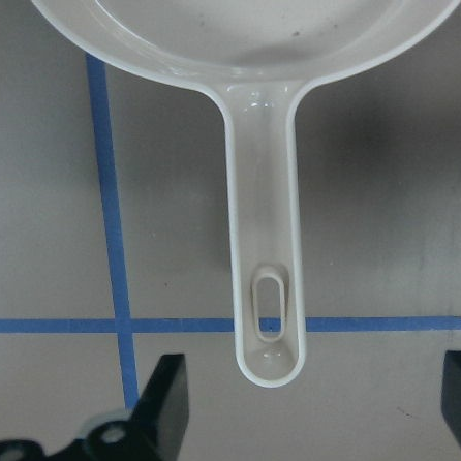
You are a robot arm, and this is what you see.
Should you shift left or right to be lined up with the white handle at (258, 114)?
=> Confirmed: left.
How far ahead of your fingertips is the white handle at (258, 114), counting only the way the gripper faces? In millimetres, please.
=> Still 67 millimetres.
